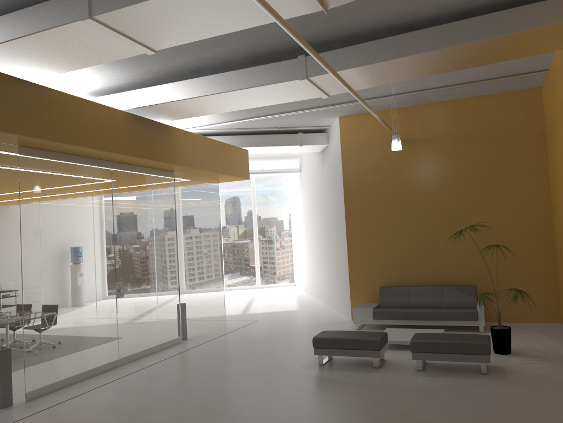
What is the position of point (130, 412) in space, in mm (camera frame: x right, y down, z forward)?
(-1734, 2300, 5581)

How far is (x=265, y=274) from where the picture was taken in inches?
731

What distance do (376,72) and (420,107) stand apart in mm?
4015

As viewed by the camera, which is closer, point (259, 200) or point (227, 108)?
point (227, 108)

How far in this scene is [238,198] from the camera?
61.1ft

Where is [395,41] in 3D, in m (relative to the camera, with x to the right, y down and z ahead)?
(1.42, -2.12, 6.10)

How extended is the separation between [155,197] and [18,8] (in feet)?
13.8

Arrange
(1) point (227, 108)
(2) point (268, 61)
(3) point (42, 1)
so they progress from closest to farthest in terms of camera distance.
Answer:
1. (3) point (42, 1)
2. (2) point (268, 61)
3. (1) point (227, 108)

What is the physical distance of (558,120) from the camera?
7745 millimetres

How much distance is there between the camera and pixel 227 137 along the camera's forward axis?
38.5 ft

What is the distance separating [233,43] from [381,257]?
19.1ft

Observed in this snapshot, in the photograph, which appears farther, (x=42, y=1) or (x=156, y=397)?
(x=156, y=397)

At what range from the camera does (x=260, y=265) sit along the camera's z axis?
731 inches

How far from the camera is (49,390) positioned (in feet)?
21.4

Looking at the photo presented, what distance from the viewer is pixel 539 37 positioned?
5.77 meters

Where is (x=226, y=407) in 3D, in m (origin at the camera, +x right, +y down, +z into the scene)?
(-0.63, 2.24, 5.58)

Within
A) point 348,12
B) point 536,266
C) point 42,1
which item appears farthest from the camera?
point 536,266

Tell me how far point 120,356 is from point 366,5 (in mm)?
6286

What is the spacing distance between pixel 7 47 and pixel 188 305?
579cm

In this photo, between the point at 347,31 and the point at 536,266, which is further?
the point at 536,266

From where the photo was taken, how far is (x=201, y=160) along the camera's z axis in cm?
953

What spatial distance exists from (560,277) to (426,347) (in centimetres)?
398

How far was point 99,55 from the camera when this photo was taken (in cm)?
562
